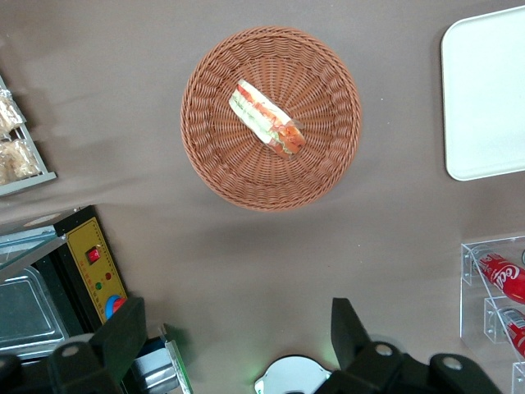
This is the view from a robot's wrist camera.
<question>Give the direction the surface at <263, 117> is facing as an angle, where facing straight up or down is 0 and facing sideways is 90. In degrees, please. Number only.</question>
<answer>49</answer>
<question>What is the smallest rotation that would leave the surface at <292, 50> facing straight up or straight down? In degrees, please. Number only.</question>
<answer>61</answer>
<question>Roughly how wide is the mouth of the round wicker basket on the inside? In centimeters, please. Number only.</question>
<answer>27</answer>
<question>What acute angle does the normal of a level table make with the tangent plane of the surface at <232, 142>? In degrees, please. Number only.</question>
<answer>89</answer>
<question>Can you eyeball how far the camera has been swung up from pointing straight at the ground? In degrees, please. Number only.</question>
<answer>16</answer>
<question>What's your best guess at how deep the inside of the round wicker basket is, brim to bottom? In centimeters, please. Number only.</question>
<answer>5</answer>
